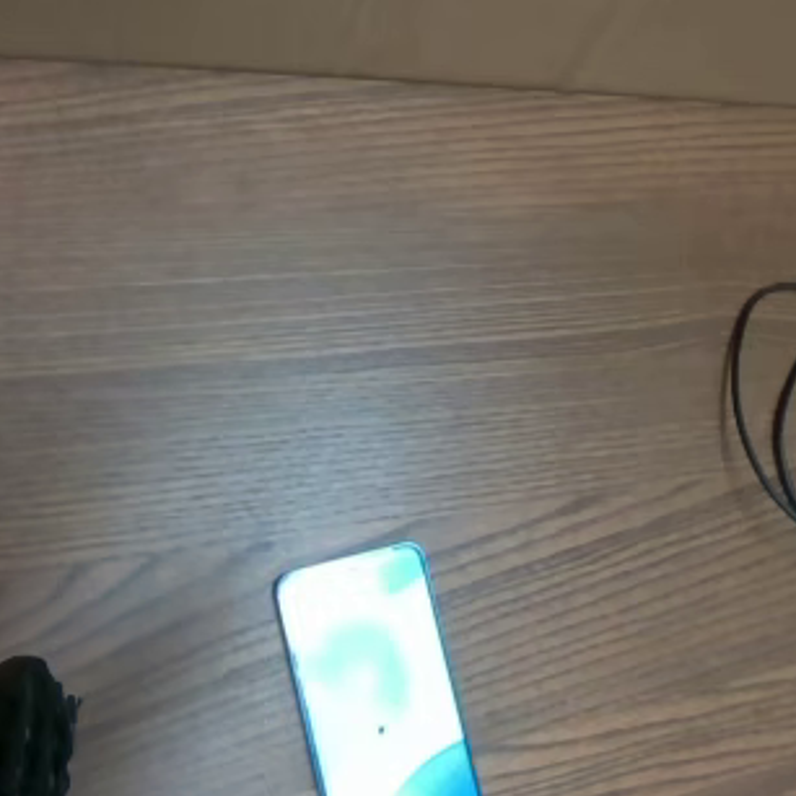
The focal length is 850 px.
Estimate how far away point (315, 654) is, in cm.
40.2
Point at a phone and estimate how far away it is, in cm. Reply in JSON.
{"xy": [353, 600], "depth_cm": 41.4}
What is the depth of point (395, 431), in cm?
45.0
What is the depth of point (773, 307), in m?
0.564
